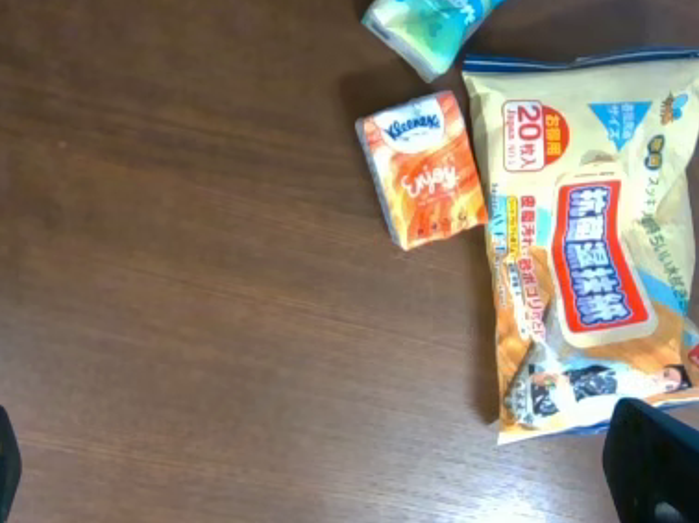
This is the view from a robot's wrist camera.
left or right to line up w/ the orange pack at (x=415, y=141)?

Looks like right.

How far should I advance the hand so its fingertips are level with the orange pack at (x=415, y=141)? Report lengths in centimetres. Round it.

It's 23 centimetres.

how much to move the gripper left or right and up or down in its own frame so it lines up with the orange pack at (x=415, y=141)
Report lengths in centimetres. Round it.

Move 5 centimetres right and 3 centimetres down.

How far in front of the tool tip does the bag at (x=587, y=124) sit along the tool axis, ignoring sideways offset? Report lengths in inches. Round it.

The bag at (x=587, y=124) is 9 inches ahead.

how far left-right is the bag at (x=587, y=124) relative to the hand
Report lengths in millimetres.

Looks like 144 millimetres right.

